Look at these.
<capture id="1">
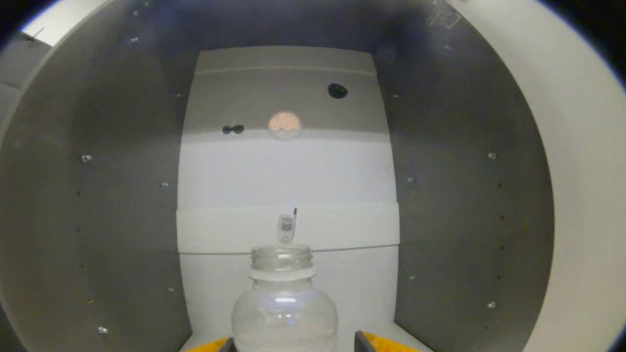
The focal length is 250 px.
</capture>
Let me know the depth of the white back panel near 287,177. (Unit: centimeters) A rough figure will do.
The depth is 38 cm.
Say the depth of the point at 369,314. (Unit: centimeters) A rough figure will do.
Estimated at 34 cm.
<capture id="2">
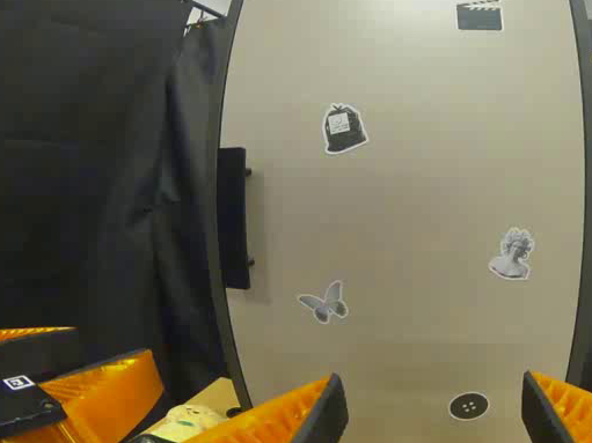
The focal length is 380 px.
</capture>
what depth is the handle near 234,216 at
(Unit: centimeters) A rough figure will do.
It's about 36 cm away.
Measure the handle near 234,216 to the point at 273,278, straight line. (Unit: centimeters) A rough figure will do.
I get 8 cm.
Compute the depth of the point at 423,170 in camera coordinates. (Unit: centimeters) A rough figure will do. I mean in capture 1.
It's about 31 cm away.
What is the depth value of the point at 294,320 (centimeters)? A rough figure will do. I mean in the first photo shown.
Close to 11 cm.
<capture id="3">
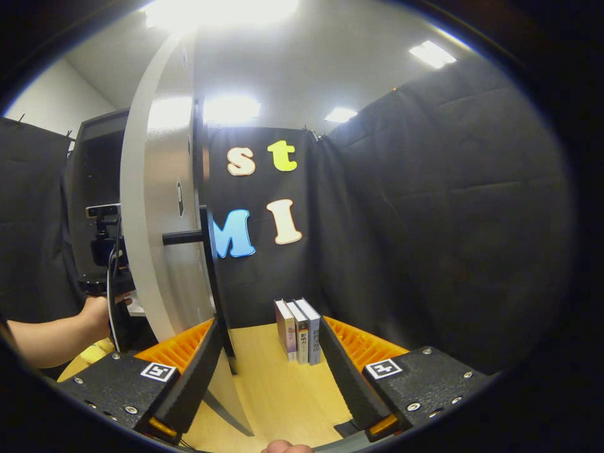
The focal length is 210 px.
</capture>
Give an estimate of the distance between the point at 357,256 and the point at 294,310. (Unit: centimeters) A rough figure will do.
About 60 cm apart.
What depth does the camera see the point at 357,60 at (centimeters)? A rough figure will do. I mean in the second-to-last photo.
I'd estimate 32 cm.
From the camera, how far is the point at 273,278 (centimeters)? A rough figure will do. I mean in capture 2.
It's about 37 cm away.
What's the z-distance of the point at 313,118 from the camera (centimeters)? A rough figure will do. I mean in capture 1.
Roughly 41 cm.
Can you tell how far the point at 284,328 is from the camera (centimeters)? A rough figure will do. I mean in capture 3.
Roughly 55 cm.
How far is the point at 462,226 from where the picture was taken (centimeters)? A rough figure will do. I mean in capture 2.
It's 30 cm away.
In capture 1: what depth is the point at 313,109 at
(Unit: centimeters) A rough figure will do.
It's about 42 cm away.
